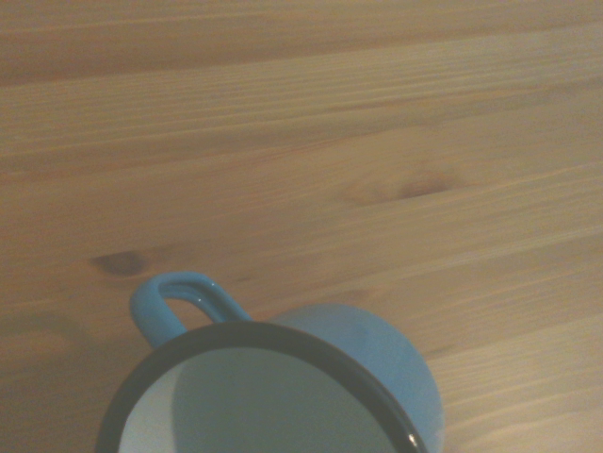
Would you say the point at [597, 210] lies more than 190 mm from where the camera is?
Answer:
yes
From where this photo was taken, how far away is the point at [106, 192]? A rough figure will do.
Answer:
approximately 301 mm
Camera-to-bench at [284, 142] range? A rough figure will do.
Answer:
approximately 327 mm
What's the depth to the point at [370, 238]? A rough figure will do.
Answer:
approximately 316 mm
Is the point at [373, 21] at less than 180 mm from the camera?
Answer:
no
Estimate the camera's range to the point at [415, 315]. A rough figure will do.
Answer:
approximately 305 mm
